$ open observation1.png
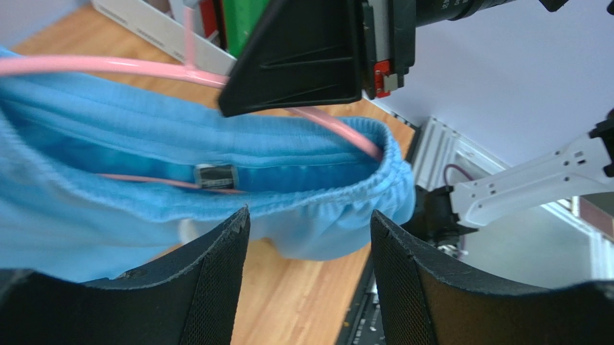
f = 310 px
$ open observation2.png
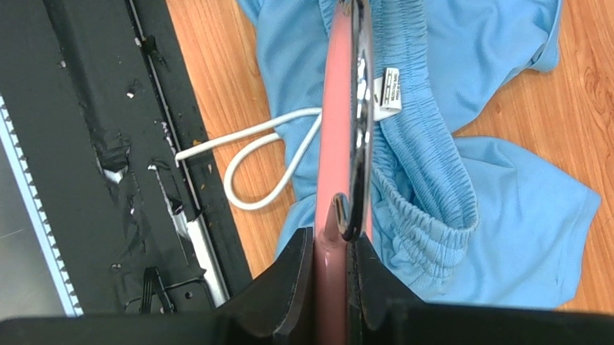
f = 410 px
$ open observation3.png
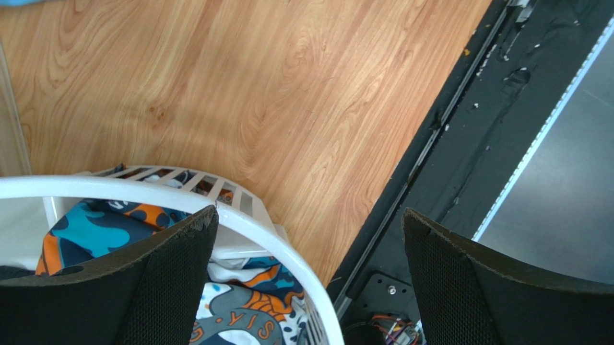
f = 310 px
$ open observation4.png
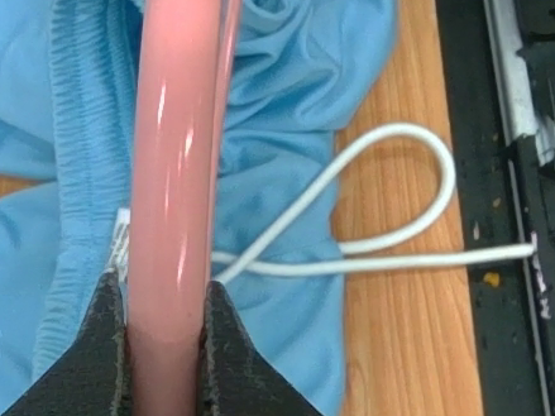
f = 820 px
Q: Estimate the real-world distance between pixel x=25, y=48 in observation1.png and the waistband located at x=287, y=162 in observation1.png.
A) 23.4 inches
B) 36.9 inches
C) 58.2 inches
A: A
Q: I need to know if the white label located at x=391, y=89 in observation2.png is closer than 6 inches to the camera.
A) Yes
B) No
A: B
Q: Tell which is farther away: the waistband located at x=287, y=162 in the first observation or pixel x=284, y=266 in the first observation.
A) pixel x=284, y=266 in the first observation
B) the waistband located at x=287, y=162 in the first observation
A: A
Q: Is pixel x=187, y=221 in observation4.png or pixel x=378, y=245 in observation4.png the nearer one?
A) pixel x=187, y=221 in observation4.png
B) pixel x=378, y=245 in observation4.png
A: A
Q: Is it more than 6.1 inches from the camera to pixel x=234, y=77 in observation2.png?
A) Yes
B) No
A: A
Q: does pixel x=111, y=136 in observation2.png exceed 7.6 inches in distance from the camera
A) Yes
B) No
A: A
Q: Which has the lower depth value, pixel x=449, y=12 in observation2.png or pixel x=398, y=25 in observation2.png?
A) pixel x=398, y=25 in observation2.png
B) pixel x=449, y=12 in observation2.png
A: A
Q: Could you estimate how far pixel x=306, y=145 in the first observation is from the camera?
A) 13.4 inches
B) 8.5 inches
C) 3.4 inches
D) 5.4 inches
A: B
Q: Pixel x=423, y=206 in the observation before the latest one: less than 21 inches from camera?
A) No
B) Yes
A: B
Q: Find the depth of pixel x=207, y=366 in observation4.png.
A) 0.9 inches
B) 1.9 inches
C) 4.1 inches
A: C
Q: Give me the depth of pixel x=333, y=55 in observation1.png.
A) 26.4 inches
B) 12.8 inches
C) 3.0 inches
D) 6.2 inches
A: D
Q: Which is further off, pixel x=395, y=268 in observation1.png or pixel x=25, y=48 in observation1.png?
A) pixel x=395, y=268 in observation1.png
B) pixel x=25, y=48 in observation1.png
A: B
